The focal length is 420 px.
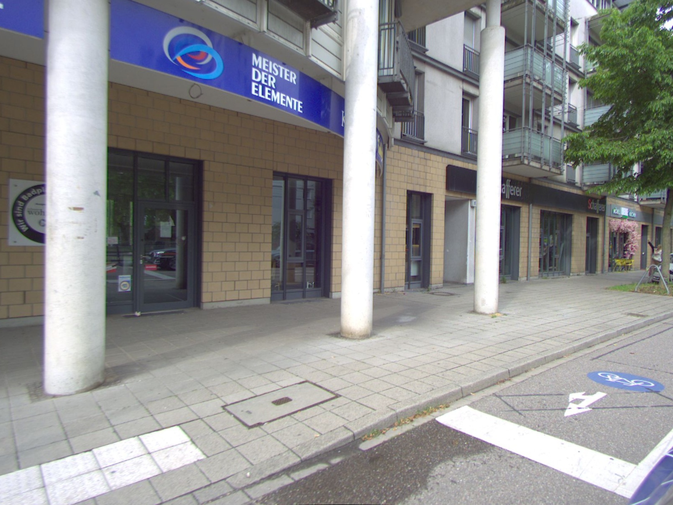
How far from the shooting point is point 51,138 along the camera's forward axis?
3904 mm

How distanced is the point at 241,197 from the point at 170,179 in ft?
7.17

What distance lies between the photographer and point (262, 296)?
373 inches

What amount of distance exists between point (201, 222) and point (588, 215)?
20208mm

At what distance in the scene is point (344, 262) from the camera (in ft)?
21.1

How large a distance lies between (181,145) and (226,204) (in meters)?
1.42

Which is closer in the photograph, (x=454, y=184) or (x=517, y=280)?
(x=454, y=184)

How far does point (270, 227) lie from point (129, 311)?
464 centimetres

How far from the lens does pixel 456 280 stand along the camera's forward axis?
15.1 meters

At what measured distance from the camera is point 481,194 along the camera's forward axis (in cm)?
875

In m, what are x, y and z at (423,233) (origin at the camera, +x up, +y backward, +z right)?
(0.58, -13.53, 2.83)

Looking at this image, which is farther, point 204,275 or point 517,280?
point 517,280

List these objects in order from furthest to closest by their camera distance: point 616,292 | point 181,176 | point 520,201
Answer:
point 520,201 → point 616,292 → point 181,176

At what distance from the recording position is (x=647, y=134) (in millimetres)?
13527

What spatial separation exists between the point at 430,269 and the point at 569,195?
10557 mm

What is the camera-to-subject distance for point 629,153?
13.8 metres

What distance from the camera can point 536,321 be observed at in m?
7.93

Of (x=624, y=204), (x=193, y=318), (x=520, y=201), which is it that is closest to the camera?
(x=193, y=318)

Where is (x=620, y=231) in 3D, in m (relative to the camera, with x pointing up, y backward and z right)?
(1.26, -25.54, 17.55)

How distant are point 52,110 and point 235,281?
548 cm

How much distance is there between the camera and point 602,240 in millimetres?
22618

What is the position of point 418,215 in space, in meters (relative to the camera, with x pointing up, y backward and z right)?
(1.19, -14.02, 2.75)

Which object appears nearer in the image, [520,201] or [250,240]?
[250,240]
